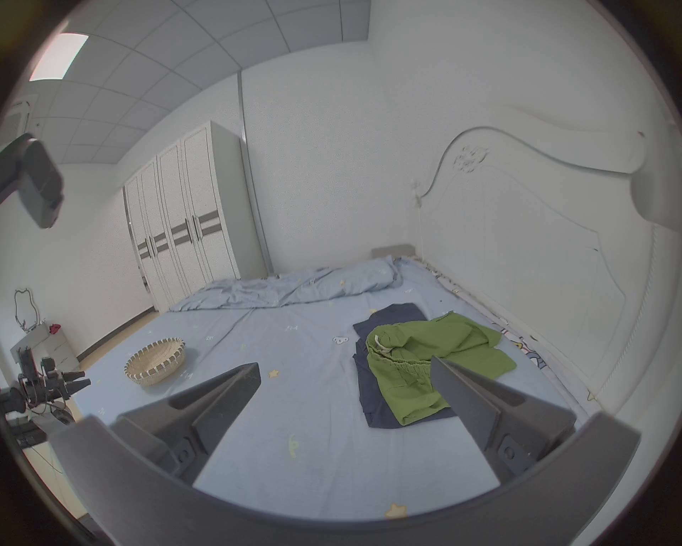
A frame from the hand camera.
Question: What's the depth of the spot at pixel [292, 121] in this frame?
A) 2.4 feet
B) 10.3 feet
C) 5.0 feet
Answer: C

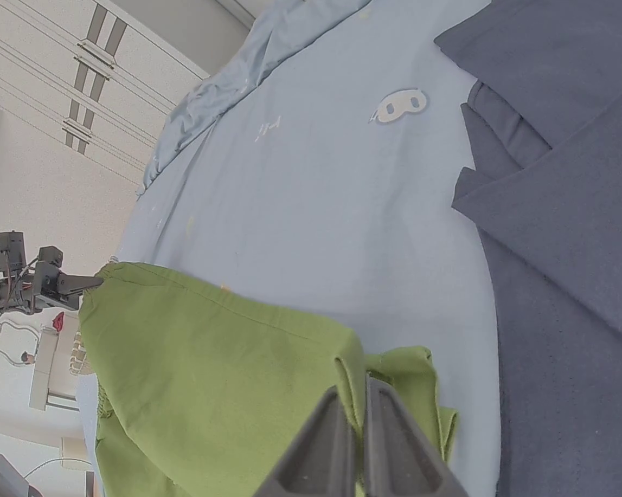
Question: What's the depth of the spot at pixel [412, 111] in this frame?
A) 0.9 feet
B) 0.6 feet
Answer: B

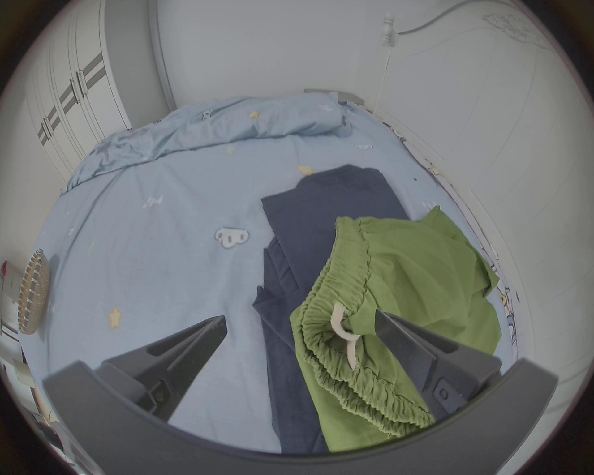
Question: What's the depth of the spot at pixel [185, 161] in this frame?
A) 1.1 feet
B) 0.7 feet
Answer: A

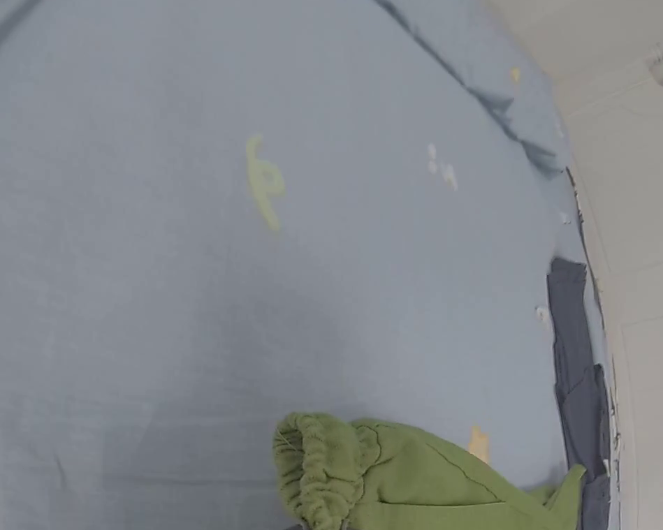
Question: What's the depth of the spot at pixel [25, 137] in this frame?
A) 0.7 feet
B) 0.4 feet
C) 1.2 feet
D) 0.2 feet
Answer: B

